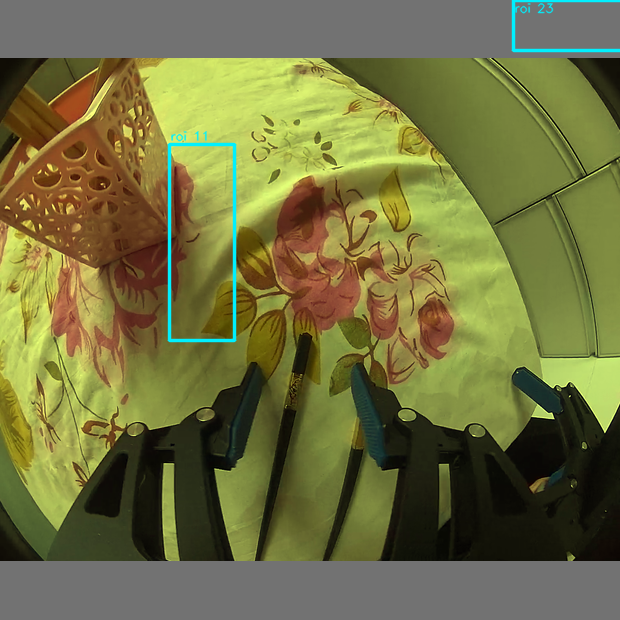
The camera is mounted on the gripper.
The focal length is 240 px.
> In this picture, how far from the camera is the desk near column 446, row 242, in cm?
15.4cm
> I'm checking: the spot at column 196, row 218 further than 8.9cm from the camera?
yes
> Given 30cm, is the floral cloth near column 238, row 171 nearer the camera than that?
yes
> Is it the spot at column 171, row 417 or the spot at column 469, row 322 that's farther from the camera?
the spot at column 469, row 322
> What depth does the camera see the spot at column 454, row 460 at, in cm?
6.3cm
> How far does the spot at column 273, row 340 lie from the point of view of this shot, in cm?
12.9cm
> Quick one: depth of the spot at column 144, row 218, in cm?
9.5cm
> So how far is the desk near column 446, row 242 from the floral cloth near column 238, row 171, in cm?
15.6cm
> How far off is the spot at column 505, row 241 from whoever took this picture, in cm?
46.2cm
